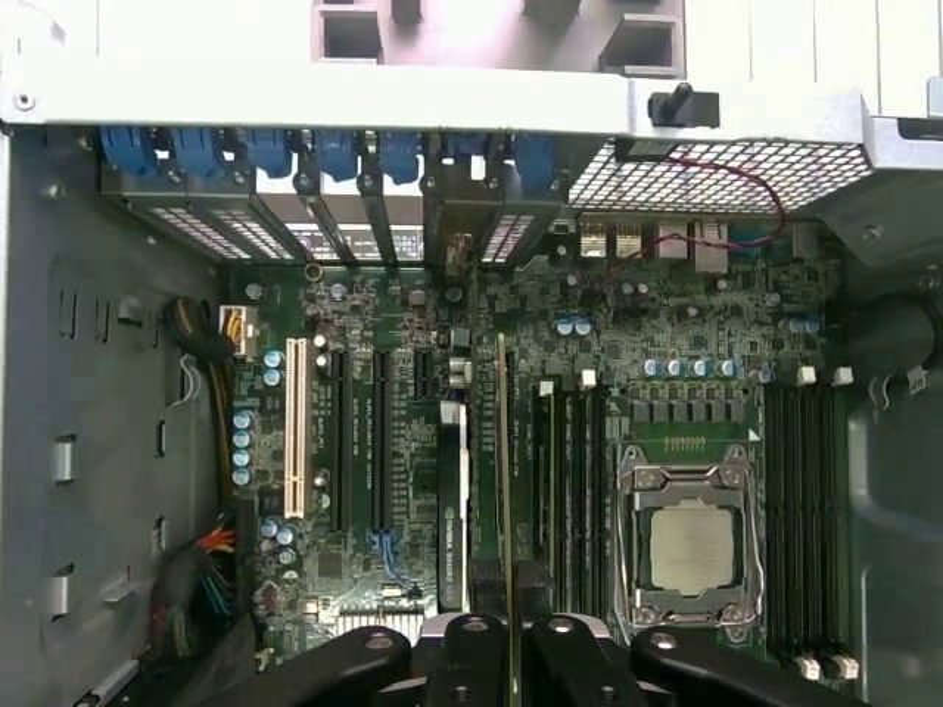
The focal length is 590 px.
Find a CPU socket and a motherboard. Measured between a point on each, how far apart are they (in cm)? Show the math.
CPU socket: at (688, 563), depth ≈ 29.6 cm
Motherboard: at (557, 416), depth ≈ 29.7 cm
Gap across the image ≈ 10.1 cm
Depth gap = 29.7 − 29.6 = 0.1 cm
Total distance = √(gap across the image² + depth gap²) = √(10.1² + 0.1²) = 10.1 cm
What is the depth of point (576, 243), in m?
0.296
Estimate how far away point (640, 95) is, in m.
0.154
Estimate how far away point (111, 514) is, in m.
0.194
